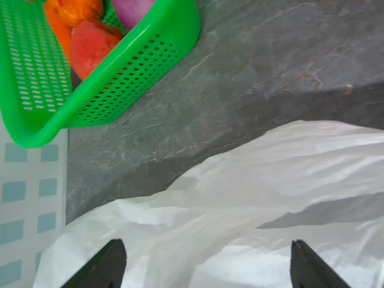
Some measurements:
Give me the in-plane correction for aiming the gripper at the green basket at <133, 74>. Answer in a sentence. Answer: You'd go 7.2 cm to the left and 5.1 cm up.
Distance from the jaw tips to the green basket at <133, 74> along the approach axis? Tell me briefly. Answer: 15.0 cm or so.
